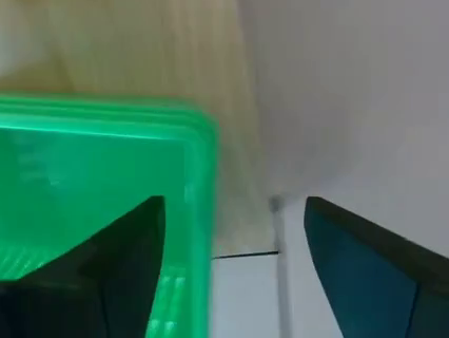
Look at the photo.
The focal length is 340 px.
Left/right offset of the green basket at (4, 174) with respect to the end effector? Measure in metres.
Left: 0.148 m
How far does the hand need to go straight ahead to be even with the green basket? Measure in metres.
0.116 m
